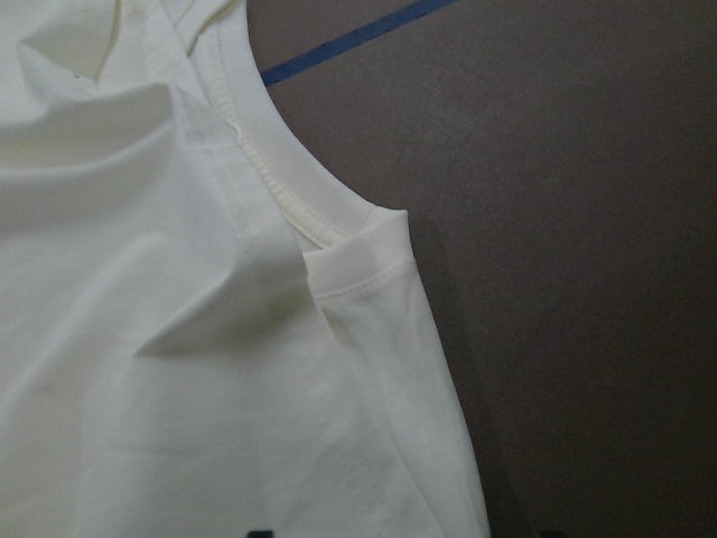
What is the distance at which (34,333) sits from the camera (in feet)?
0.757

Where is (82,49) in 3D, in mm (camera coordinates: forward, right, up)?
(291, -156, 122)

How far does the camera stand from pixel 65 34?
28.1cm

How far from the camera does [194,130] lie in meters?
0.222

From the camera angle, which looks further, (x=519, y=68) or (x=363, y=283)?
(x=519, y=68)

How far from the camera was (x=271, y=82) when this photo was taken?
260 mm

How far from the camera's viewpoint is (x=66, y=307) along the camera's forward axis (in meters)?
0.232

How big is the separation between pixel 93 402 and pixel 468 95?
207 mm

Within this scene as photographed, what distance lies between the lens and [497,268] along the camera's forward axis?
0.664 ft

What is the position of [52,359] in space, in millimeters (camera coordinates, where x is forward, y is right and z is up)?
(222, -132, -39)

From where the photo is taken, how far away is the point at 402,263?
0.204 meters

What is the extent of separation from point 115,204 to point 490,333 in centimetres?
18.8

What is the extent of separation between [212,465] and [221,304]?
58 millimetres

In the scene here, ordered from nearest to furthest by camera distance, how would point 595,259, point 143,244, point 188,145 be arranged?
point 595,259
point 188,145
point 143,244

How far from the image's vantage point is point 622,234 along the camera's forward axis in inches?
7.74

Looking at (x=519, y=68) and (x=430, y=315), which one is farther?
(x=519, y=68)

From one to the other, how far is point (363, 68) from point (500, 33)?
0.215 ft

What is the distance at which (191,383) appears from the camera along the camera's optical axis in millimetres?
196

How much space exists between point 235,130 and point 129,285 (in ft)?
0.286

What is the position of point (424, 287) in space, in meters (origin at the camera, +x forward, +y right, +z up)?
(0.206, 0.026, -0.008)

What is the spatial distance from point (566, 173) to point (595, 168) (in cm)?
1.1

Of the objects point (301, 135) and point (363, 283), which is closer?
point (363, 283)

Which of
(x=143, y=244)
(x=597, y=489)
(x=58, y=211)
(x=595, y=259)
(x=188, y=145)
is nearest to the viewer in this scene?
(x=597, y=489)
